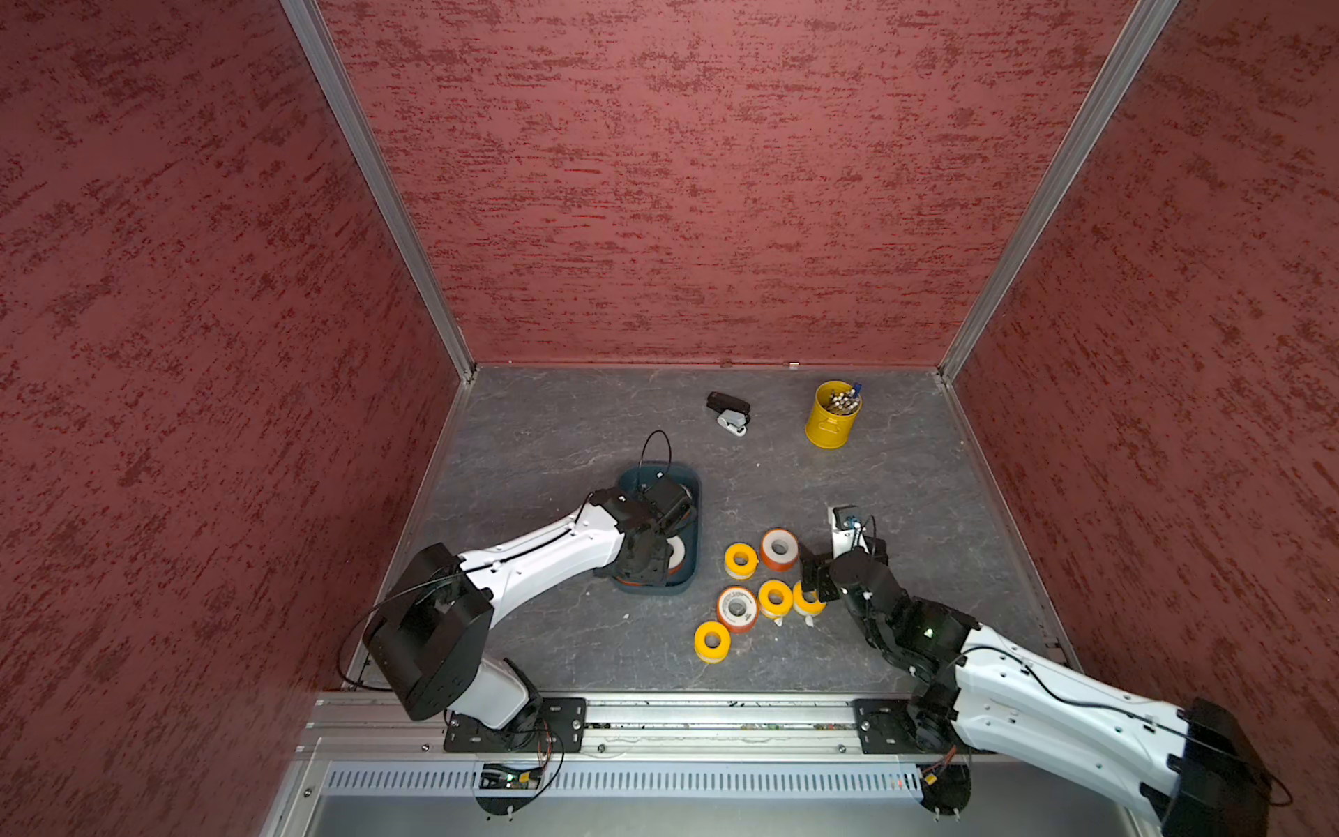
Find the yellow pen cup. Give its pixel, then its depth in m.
(837, 404), 0.942 m
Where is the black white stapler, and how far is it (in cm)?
(733, 416), 110.2 cm
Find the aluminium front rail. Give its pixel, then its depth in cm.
(637, 731), 76.6 cm
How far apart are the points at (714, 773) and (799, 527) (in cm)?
42.4
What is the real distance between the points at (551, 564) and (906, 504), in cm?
75.7
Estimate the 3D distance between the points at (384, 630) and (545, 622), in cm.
43.0
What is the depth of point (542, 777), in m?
0.718
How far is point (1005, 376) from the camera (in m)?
1.061
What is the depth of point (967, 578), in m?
0.915
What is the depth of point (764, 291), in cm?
109.6
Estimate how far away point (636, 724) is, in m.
0.768
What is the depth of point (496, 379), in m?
1.212
